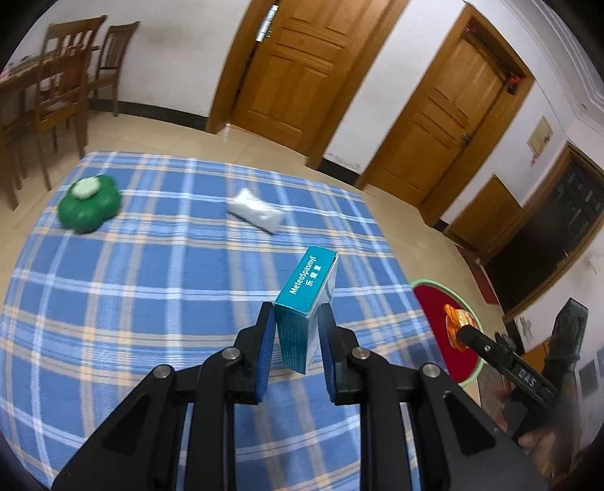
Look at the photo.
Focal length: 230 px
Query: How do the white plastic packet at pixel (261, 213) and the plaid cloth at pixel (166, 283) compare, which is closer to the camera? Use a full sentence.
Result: Depth-wise, of the white plastic packet at pixel (261, 213) and the plaid cloth at pixel (166, 283), the nearer is the plaid cloth.
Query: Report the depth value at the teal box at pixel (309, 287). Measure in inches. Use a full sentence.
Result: Relative to the camera, the teal box at pixel (309, 287) sits at a depth of 4.5 inches.
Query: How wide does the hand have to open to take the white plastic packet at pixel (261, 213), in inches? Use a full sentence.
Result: The white plastic packet at pixel (261, 213) is approximately 1.3 inches in width.
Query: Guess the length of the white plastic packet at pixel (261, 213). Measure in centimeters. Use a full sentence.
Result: The physical length of the white plastic packet at pixel (261, 213) comes to roughly 6.9 centimeters.
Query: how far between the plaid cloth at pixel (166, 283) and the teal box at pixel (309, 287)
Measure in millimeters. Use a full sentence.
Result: As the crow flies, the plaid cloth at pixel (166, 283) to the teal box at pixel (309, 287) is 161 millimeters.
